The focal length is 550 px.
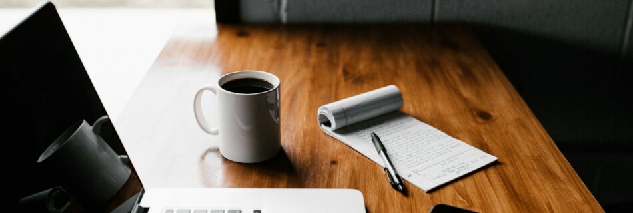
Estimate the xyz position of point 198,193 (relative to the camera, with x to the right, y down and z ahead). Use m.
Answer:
(-0.15, 0.11, 0.71)

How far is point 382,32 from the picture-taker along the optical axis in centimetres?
142

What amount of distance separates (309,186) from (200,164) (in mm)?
169

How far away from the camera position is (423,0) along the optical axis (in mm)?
1492

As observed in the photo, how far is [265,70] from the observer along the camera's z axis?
3.74ft

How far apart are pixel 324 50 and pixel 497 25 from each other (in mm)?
561

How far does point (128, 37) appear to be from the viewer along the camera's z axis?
186 cm

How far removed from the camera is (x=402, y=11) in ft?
4.95

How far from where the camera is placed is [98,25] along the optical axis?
188 cm

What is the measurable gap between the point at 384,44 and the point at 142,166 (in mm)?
728

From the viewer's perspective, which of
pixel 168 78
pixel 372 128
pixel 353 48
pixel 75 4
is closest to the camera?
pixel 372 128

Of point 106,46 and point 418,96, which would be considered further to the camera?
point 106,46

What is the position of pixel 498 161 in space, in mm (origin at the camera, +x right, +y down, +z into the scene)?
(267, 81, 801)

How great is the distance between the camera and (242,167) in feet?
2.56

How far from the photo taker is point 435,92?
1.06 metres

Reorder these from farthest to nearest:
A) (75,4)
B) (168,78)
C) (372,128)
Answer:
1. (75,4)
2. (168,78)
3. (372,128)

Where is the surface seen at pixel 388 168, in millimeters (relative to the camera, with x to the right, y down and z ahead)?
(101, 88, 766)

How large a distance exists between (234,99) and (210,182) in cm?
12

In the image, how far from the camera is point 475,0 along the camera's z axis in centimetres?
150

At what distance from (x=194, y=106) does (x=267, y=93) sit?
0.14m

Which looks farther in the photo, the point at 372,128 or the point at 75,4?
the point at 75,4

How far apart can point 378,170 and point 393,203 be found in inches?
3.3

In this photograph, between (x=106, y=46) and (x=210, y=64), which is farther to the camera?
(x=106, y=46)
